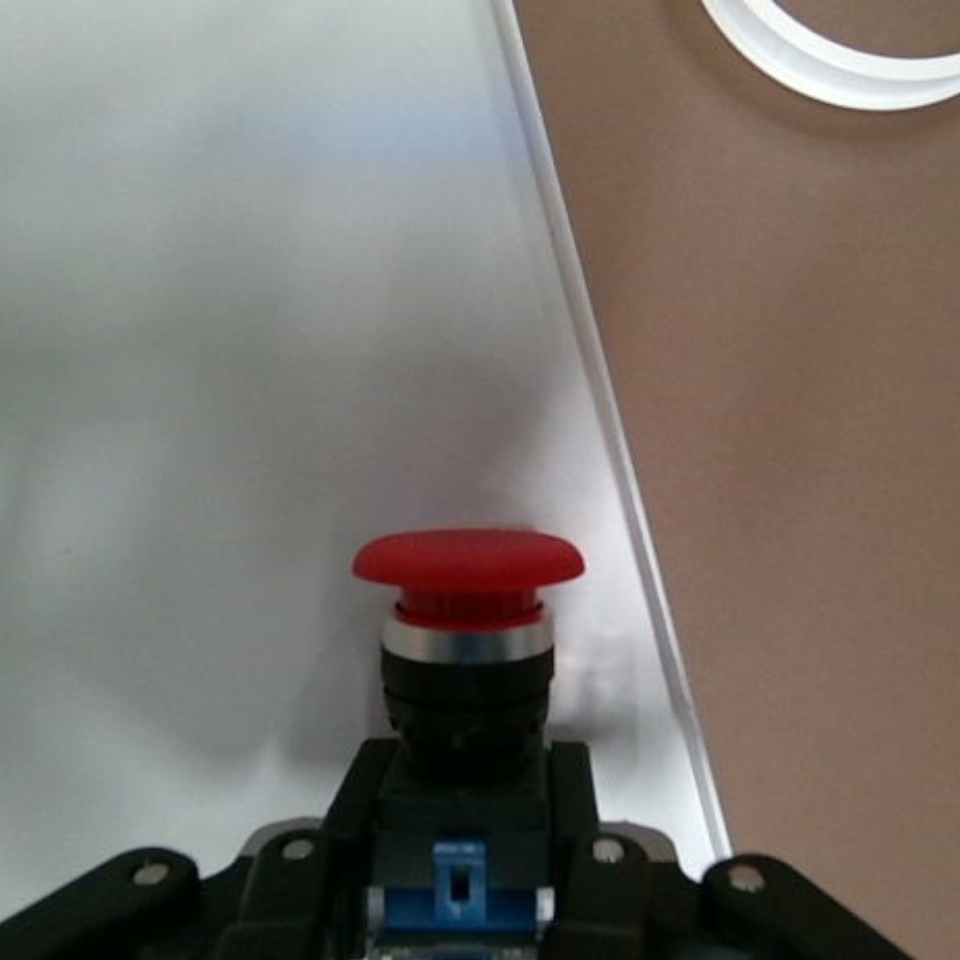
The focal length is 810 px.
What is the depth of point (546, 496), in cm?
25.3
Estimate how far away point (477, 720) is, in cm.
14.0
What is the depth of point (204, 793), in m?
0.211
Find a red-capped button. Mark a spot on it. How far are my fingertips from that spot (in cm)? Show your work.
Where the fingertips would meet: at (478, 793), depth: about 16.4 cm
Red-capped button: at (465, 579), depth: about 14.2 cm
Ahead = object depth - fingertip depth = 14.2 - 16.4 = -2.2 cm
Right of the fingertips: about -0.1 cm
Down from the fingertips: about -4.6 cm
Distance = sqrt(ahead^2 + right^2 + down^2) = sqrt((-2.2)^2 + (-0.1)^2 + (-4.6)^2) = 5.1 cm
